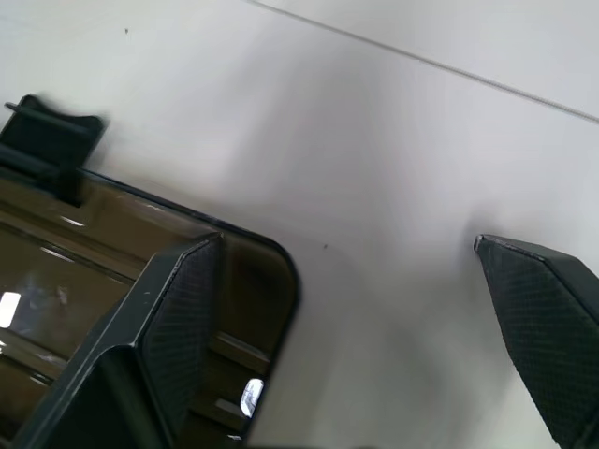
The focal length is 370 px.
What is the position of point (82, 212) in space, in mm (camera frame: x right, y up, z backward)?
(-63, 3, -109)

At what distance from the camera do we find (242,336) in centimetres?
9.4

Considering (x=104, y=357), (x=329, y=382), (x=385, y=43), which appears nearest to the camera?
(x=104, y=357)

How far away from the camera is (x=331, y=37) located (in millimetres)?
129

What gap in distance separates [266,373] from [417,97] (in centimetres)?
9.6

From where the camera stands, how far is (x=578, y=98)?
116 millimetres

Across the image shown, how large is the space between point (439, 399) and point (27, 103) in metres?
0.15

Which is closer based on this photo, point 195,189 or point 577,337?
point 577,337

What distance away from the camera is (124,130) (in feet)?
0.39

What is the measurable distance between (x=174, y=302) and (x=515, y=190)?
99 millimetres

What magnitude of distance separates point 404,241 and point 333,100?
52 mm

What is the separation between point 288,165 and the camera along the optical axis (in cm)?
11.4

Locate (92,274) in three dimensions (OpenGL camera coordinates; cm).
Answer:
(-5.7, -1.4, -10.3)

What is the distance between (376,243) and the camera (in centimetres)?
10.5

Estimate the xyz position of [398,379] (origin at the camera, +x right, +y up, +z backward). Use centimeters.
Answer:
(2.6, -3.9, -9.3)

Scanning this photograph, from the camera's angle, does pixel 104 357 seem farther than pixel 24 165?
No

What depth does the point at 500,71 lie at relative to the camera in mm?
121

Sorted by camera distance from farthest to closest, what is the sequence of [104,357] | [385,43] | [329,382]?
[385,43]
[329,382]
[104,357]

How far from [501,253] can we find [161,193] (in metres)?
0.09

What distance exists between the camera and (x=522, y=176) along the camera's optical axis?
0.11 metres

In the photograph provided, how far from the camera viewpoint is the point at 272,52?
12.9 centimetres

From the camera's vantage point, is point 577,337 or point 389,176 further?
point 389,176

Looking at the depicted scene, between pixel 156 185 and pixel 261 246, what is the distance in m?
0.04
